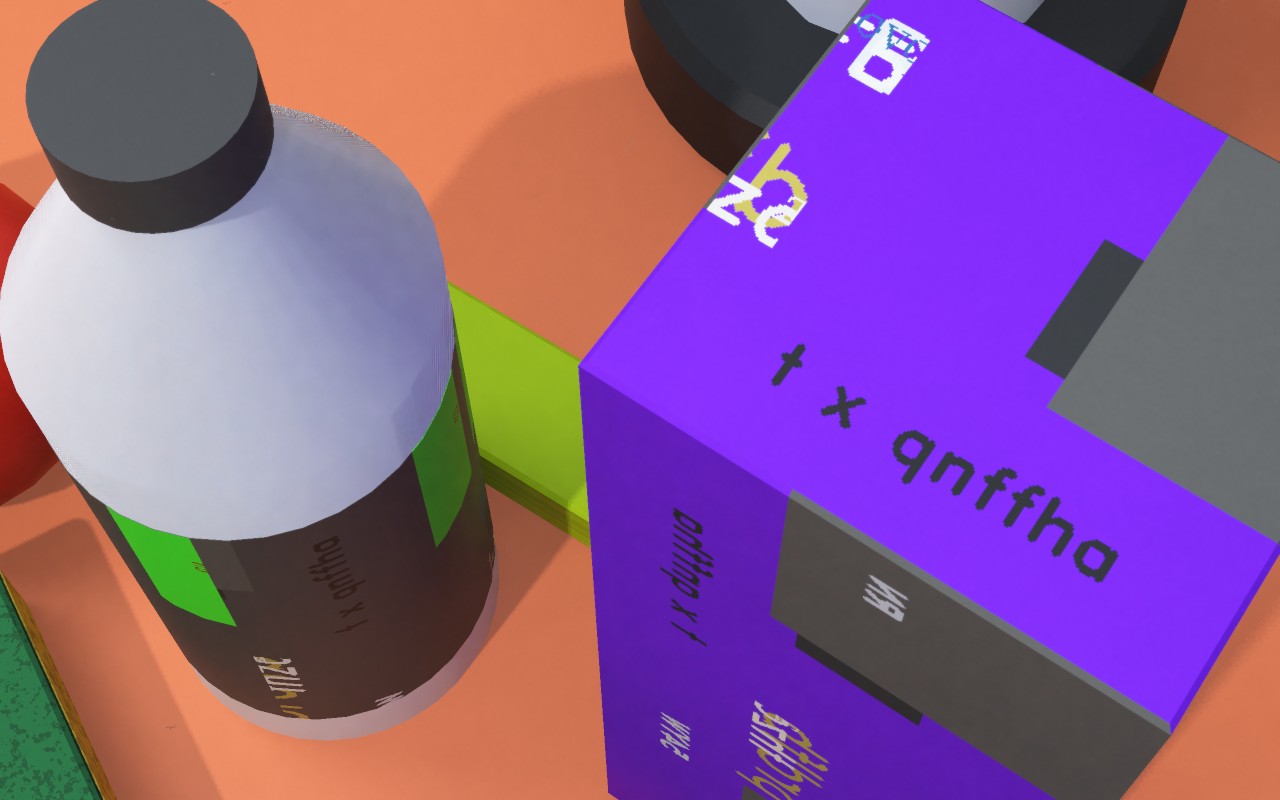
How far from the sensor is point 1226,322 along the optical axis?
0.24m

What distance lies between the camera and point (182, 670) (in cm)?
42.5

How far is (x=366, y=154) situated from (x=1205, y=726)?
21.4 centimetres

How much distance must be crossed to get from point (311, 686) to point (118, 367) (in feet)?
0.36

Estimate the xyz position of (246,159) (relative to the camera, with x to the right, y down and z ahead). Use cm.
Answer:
(-5.2, -3.2, 27.0)

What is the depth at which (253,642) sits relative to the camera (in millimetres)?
364

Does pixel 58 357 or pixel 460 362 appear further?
pixel 460 362

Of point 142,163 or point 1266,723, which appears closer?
point 142,163

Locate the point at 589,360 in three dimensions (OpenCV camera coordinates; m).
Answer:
(-0.006, -0.005, 0.239)

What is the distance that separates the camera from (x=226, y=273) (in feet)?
0.93

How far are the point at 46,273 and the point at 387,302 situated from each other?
4.9 cm

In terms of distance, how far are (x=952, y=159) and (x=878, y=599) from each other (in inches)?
2.15

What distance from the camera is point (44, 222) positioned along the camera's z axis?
29.8cm

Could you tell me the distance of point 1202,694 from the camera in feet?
1.38

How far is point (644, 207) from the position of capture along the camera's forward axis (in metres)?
0.47

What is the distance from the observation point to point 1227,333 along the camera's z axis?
0.788 feet

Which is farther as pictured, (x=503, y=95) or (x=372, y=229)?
(x=503, y=95)
